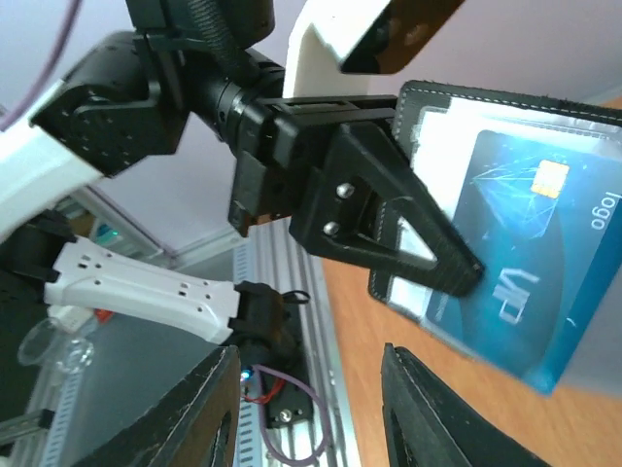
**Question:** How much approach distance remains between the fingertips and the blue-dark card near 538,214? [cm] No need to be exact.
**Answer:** 5

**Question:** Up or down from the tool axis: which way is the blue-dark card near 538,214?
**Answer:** up

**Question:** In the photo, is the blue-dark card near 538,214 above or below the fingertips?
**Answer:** above

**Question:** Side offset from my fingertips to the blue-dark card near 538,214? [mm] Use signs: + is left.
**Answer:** -76

